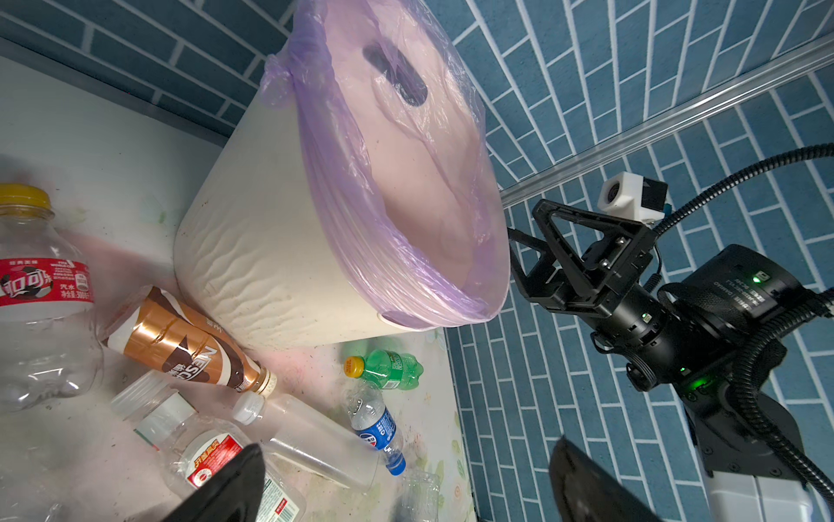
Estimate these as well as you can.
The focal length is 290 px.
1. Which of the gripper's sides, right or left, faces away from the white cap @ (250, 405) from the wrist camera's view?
right
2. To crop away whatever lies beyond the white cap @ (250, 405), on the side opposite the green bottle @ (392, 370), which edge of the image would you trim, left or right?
left
